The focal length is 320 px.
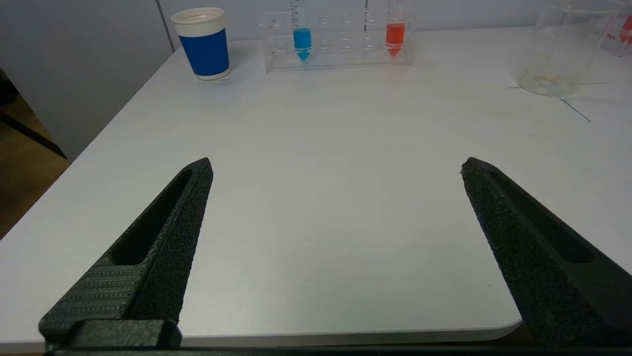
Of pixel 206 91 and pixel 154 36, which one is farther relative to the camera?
pixel 154 36

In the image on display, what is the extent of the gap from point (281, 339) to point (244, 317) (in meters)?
0.030

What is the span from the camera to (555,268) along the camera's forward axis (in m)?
0.073

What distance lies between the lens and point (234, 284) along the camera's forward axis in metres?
0.236

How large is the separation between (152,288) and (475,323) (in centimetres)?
20.6

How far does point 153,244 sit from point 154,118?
40.4 cm

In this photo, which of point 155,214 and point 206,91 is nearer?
point 155,214

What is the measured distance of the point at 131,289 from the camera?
68 mm

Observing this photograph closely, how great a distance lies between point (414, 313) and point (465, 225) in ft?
0.312

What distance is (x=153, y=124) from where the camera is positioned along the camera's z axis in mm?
421

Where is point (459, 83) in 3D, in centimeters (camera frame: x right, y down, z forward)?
(21.5, -13.5, 46.5)

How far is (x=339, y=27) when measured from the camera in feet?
2.151

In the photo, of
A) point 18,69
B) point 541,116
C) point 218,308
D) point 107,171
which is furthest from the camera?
point 18,69

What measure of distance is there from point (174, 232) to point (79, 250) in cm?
24.7

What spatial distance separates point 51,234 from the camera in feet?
0.930

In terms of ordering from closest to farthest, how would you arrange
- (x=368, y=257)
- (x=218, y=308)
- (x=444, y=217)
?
(x=218, y=308) < (x=368, y=257) < (x=444, y=217)

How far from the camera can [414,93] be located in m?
0.447

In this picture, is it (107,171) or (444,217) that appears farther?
(107,171)

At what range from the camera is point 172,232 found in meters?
0.086

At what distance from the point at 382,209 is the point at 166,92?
39.4 cm

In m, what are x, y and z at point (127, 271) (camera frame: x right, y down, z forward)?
(-0.042, 0.022, 0.072)

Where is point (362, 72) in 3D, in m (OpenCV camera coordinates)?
(0.080, -0.165, 0.510)

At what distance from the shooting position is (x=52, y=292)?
0.239 meters
